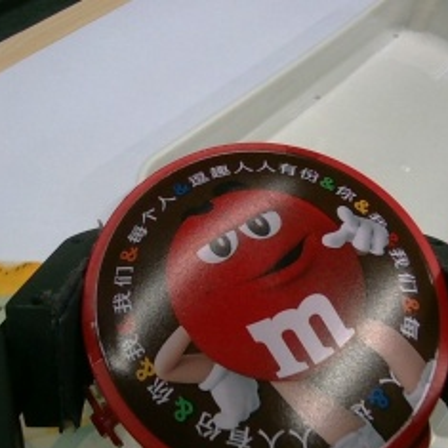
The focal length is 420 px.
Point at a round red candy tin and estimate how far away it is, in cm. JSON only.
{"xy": [267, 323], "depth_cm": 7.3}
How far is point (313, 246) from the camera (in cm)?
7.9
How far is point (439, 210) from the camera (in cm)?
26.7
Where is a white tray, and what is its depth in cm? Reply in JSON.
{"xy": [445, 96], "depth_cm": 32.5}
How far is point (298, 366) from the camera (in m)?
0.070
